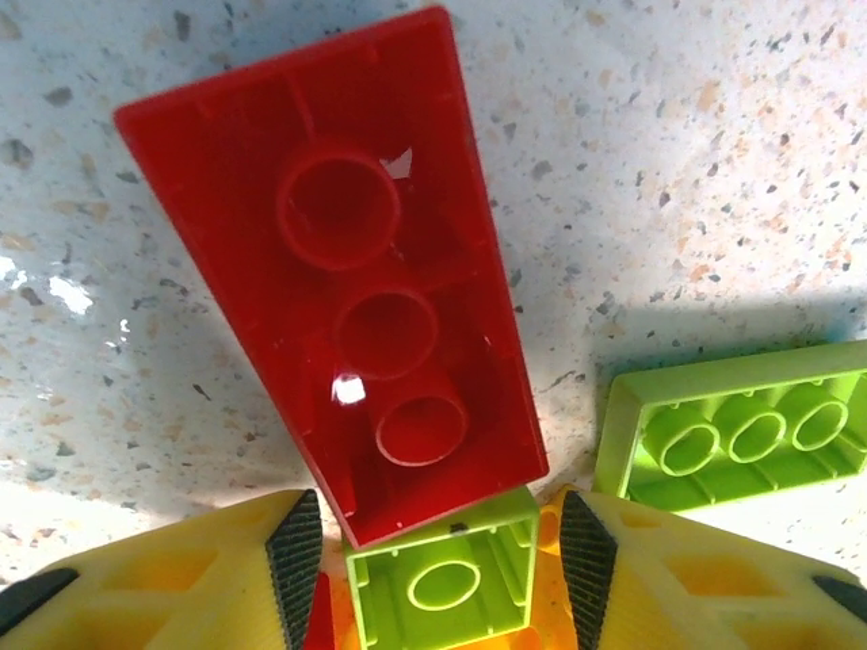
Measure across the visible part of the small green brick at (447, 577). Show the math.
Actual span ~ 3.3 cm
Edges: (352, 603), (535, 555)
Span in the image = sqrt((535 - 352)**2 + (603 - 555)**2) = 189 px
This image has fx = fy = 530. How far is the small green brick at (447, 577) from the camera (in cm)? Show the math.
Depth = focal length * actual span / span in the image = 530 * 3.3 / 189 = 9.3 cm
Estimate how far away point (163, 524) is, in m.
0.096
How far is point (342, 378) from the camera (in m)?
0.070
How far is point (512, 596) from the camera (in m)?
0.098
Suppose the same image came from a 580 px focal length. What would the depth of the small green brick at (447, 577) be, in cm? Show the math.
Depth = focal length * actual span / span in the image = 580 * 3.3 / 189 = 10.1 cm
